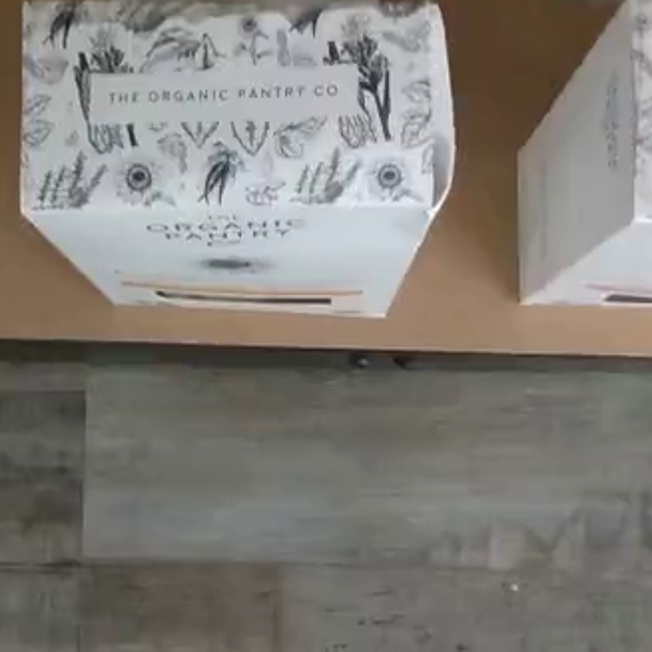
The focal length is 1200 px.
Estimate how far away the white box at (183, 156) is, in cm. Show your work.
Actual size: about 12.2 cm
Endpoints: (23, 154), (452, 160)
Size in the image = sqrt((452 - 23)^2 + (160 - 154)^2) = 429 px
Depth = focal length * actual size / size in the image = 1200 * 12.2 / 429 = 34.1 cm
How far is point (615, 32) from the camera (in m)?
0.35
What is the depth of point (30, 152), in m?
0.35
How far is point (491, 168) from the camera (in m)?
0.52
